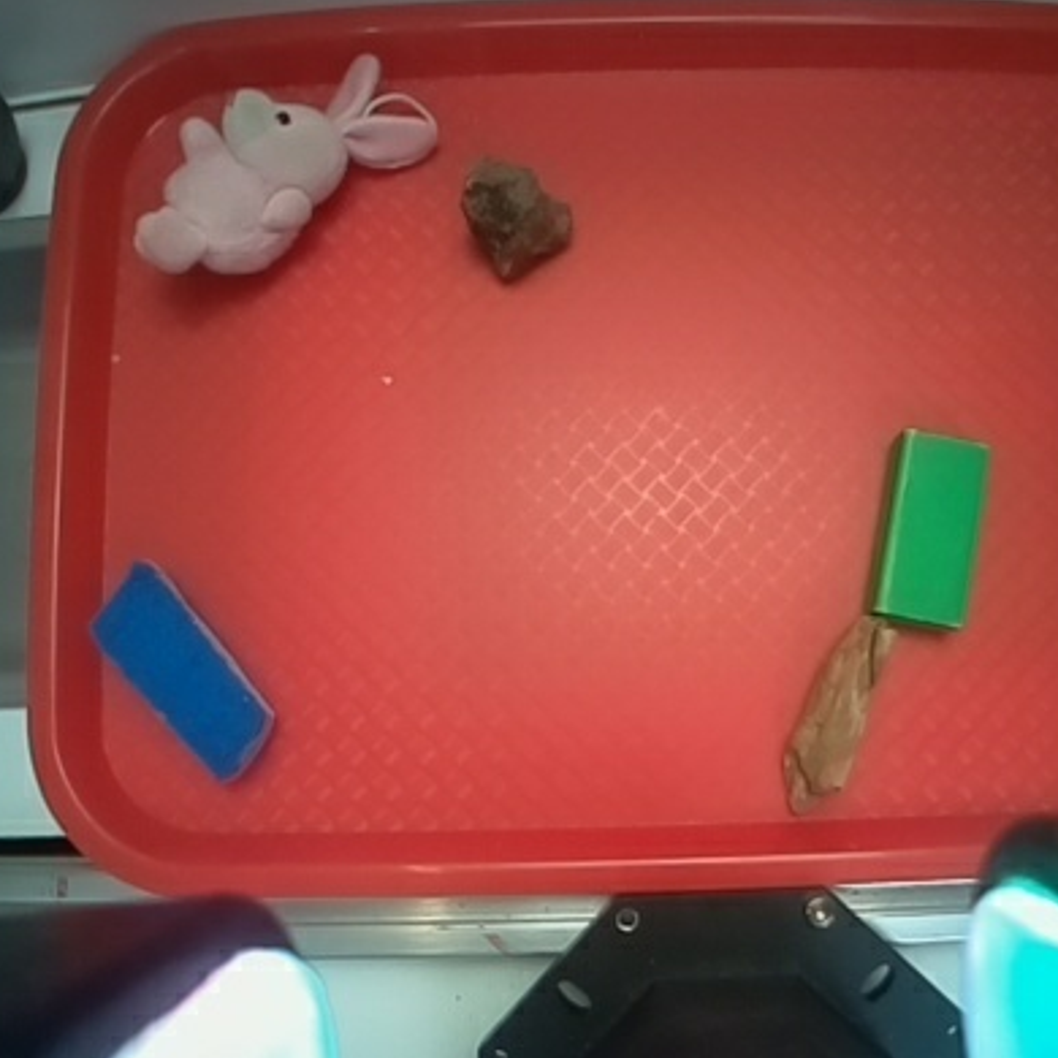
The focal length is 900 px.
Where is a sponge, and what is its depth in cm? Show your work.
Pixel: (150, 636)
Edges: (116, 591), (257, 756)
Size in the image = √((257 - 116)² + (756 - 591)²) = 217 px
True size ≈ 7.3 cm
Distance = focal length × true size / size in the image = 900 × 7.3 / 217 = 30.3 cm
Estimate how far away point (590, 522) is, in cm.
29.8
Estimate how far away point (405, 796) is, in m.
0.29
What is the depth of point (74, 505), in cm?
28.7
